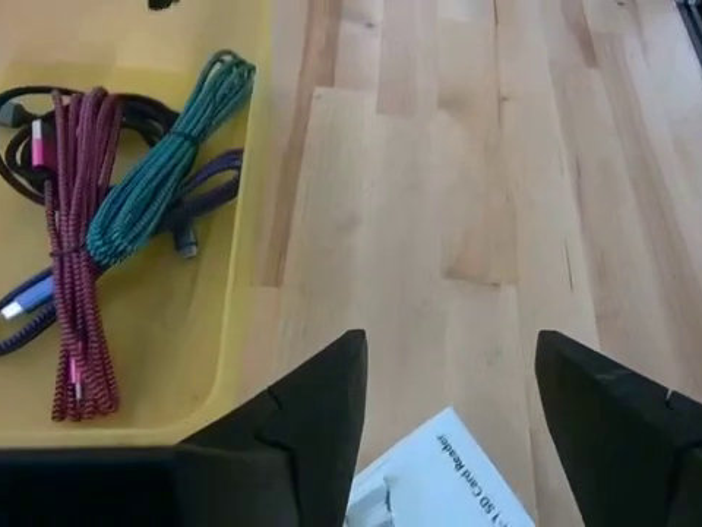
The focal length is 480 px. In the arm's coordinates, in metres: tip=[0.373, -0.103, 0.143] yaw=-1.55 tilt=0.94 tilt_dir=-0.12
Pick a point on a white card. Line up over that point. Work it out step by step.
White card: pixel (436, 476)
Spot straight below the gripper: (378, 469)
Gap right in the image ≈ 0.029 m
Gap up in the image ≈ -0.003 m
Image right, in the arm's axes = (cos(yaw), sin(yaw)) = (cos(-1.55), sin(-1.55)) = (0.021, -1.000)
Image up, in the arm's axes = (-sin(yaw), cos(yaw)) = (1.000, 0.021)
Move = gap right × image right + gap up × image up = 0.029 × (0.021, -1.000) + (-0.003) × (1.000, 0.021) = (-0.002, -0.029) m
New position = tip + move = (0.373, -0.103) + (-0.002, -0.029) = (0.371, -0.132) m
Length of the move = √((-0.002)² + (-0.029)²) = 0.029 m
Lined up already (within 0.02 m)? 0.029 ≥ 0.02, so no
